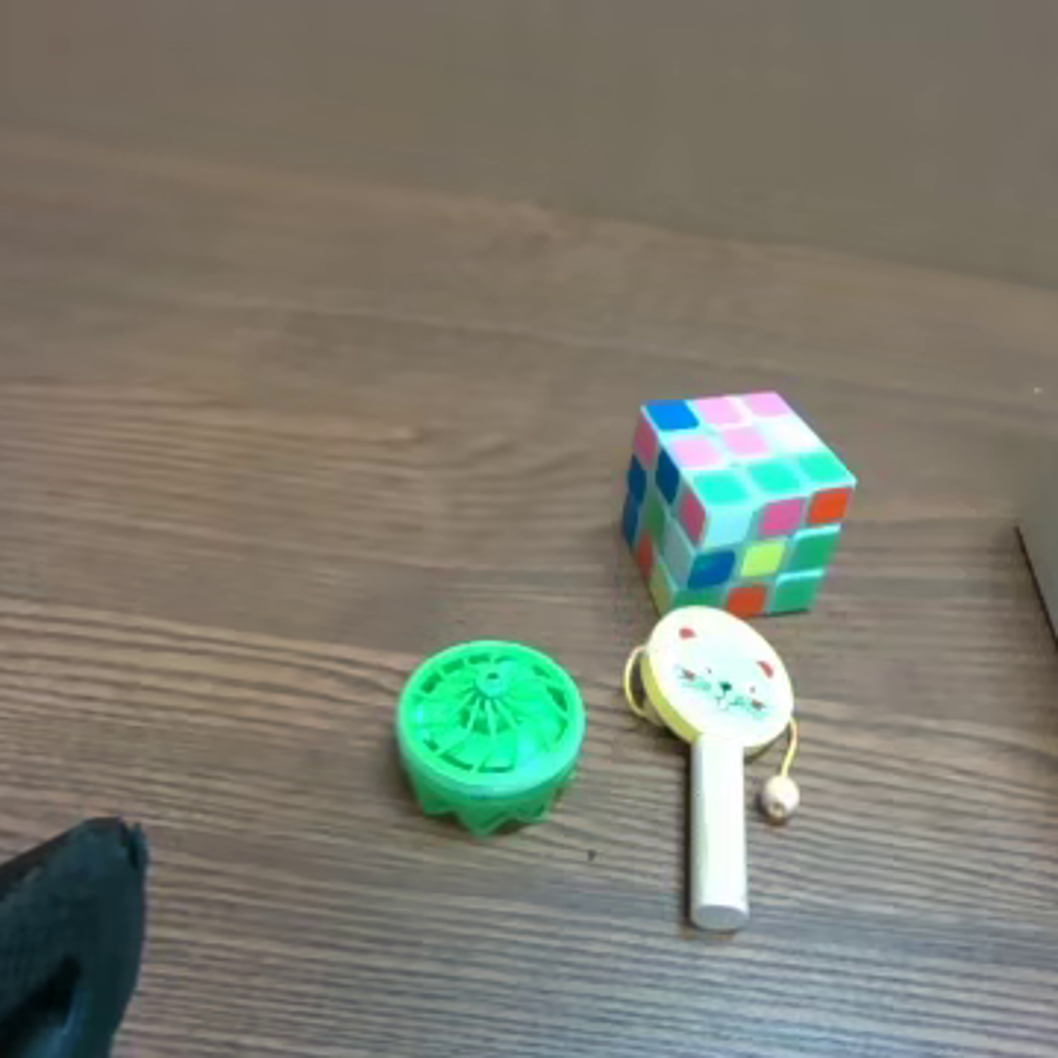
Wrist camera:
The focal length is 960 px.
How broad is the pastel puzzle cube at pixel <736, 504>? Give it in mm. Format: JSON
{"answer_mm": 77}
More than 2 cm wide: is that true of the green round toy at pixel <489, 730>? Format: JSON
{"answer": true}
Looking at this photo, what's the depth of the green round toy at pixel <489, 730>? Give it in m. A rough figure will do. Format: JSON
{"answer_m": 0.26}
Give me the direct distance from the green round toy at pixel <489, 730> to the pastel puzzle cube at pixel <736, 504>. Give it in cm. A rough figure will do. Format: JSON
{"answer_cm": 10}
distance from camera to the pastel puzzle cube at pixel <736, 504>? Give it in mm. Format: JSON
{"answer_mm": 295}
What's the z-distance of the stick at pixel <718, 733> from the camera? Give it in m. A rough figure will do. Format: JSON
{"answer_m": 0.28}
